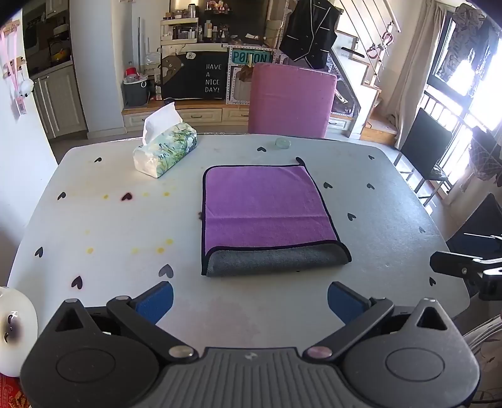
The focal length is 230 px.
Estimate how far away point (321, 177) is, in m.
0.629
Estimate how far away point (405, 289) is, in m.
0.432
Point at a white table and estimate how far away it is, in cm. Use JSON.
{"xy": [125, 220], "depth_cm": 46.0}
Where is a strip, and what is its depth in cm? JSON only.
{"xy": [276, 262], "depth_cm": 42.4}
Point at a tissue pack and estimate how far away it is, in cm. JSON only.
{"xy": [165, 149], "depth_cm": 52.7}
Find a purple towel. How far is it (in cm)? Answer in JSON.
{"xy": [267, 207], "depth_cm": 52.6}
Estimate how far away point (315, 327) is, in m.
0.371
